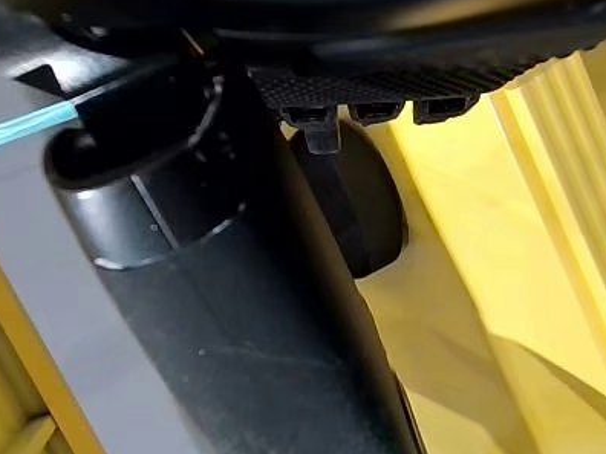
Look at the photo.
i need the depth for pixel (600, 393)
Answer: Close to 0.262m.
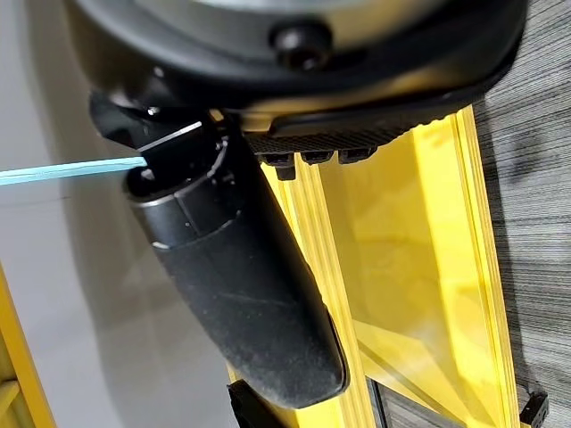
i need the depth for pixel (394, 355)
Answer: Close to 0.707m.
